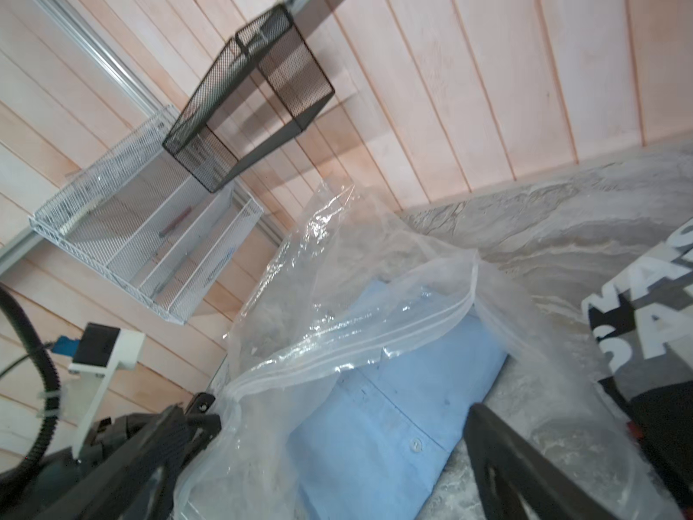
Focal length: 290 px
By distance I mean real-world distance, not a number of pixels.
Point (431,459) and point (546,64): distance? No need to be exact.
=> 45cm
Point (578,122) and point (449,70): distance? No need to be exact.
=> 18cm
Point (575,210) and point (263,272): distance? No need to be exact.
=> 72cm
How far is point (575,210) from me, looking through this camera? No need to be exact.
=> 38cm
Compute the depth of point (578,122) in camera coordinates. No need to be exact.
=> 41cm
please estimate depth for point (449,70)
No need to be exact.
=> 42cm
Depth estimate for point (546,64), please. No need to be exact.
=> 38cm
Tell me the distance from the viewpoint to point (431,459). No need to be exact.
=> 29cm
